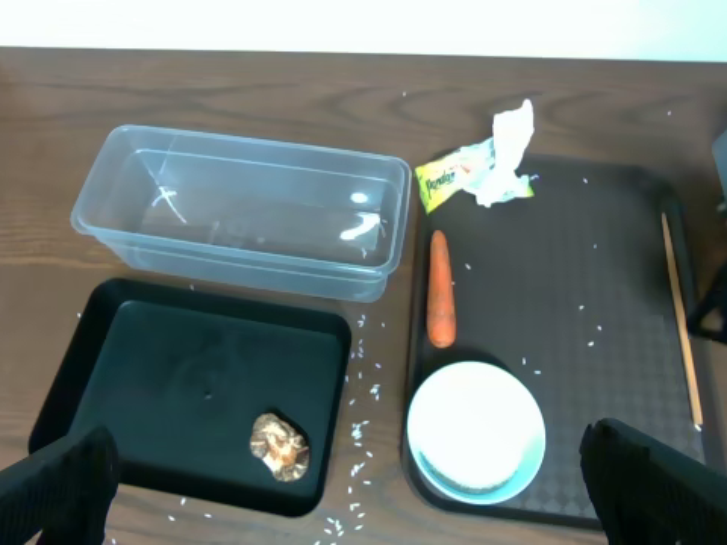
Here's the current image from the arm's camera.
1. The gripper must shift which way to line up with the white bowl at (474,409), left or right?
Right
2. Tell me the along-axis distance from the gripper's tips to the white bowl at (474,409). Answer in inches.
11.3 in
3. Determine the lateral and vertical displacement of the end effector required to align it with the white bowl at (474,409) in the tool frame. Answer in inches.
4.5 in right and 9.7 in down
